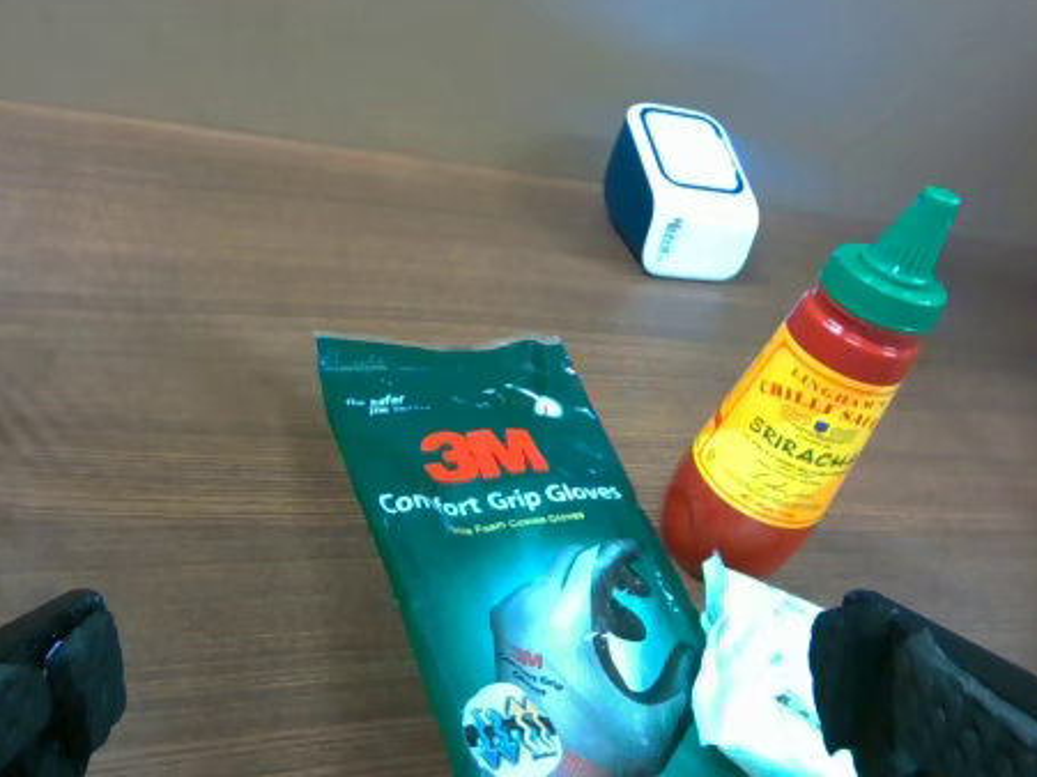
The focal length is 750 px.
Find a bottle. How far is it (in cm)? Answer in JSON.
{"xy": [764, 467], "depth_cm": 30.0}
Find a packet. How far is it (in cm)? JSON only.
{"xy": [539, 594], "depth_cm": 28.2}
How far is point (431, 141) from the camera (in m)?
0.615
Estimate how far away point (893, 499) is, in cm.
41.2
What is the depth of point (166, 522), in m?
0.292
